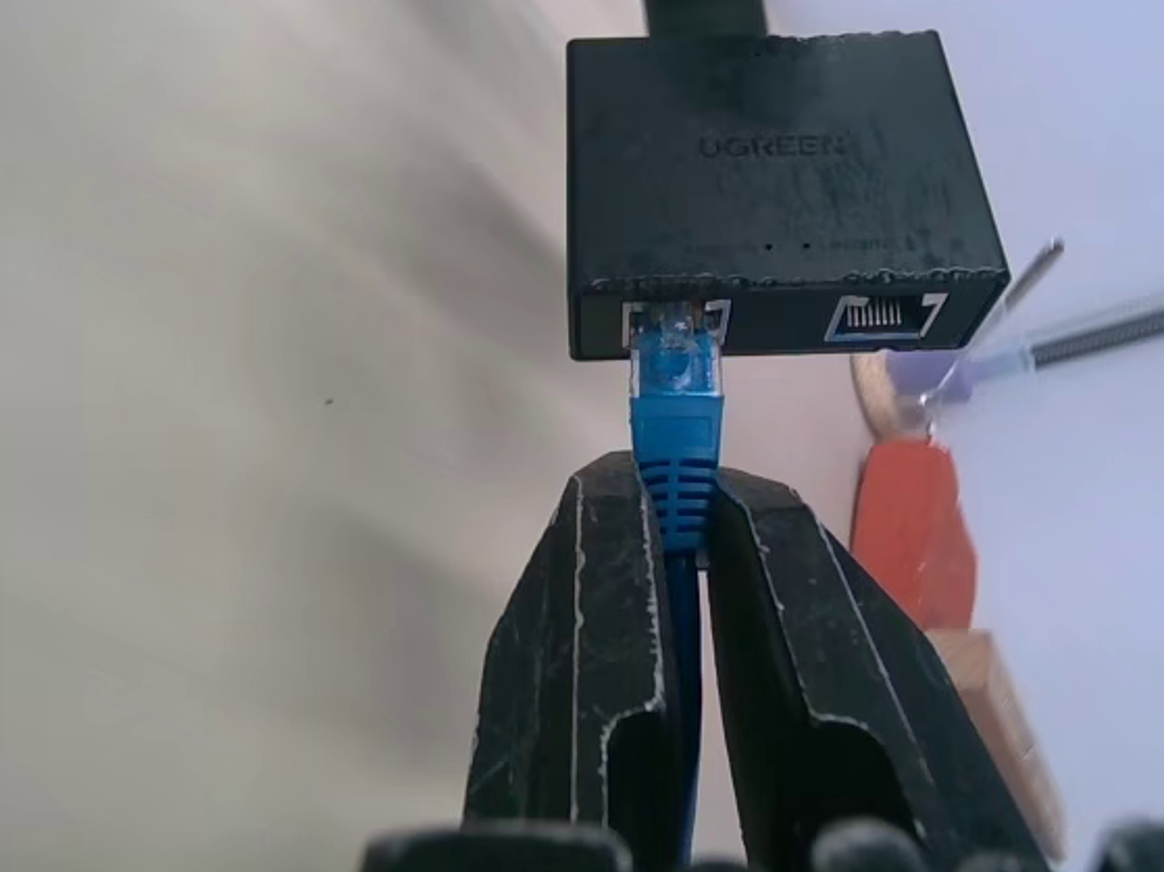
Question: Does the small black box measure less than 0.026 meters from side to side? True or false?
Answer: False.

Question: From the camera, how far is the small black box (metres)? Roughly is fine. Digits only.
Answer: 0.12

